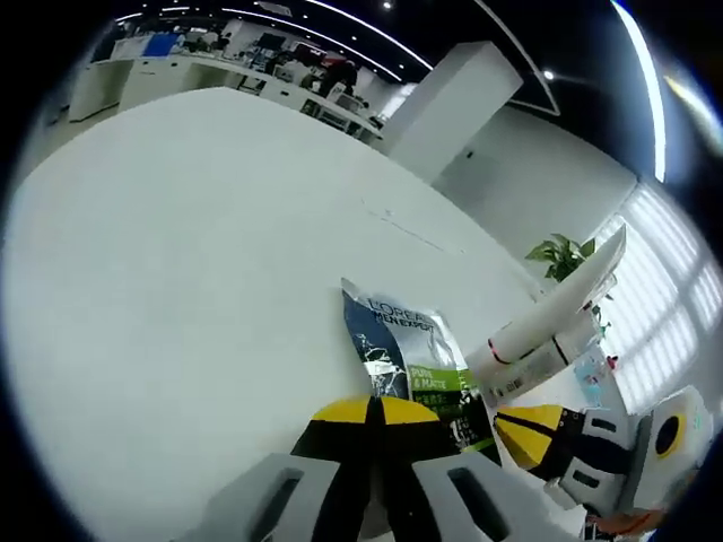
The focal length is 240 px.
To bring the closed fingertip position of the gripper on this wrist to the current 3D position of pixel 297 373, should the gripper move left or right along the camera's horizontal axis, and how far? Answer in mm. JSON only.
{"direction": "left", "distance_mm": 35}

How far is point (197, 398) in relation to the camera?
0.071 m

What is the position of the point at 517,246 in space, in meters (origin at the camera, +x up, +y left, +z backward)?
(0.421, -1.541, -2.170)

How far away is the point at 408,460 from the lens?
6.0cm

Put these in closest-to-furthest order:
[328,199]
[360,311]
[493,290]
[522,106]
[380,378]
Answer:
[380,378] < [360,311] < [328,199] < [493,290] < [522,106]

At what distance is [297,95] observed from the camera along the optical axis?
144.4cm

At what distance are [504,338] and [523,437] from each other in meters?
0.086

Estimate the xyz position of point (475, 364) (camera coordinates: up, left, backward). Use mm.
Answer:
(-69, -91, -191)

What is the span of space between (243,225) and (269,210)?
36 millimetres

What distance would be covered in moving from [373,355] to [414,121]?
2.599m

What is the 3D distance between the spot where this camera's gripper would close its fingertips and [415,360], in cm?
3.4

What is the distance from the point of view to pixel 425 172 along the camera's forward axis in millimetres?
2486

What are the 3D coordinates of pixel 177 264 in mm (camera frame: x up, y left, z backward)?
(12, 109, -101)

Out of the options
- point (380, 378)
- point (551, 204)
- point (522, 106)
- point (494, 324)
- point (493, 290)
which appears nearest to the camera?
point (380, 378)

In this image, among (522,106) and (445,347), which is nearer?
(445,347)

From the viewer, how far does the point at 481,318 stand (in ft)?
0.986

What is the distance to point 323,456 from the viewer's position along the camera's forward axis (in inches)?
2.44

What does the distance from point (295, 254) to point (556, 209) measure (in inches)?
105.81

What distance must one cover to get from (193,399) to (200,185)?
0.548 ft

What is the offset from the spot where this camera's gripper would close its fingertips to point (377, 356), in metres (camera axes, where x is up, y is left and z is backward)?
(0.011, -0.006, -0.008)

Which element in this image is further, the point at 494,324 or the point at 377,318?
the point at 494,324

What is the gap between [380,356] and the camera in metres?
0.132

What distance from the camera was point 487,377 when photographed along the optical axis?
0.184 m

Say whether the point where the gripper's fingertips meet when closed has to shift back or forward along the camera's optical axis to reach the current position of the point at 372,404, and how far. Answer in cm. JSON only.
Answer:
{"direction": "back", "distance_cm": 2.4}

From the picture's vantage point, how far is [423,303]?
0.232 m

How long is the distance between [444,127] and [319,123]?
6.967 feet
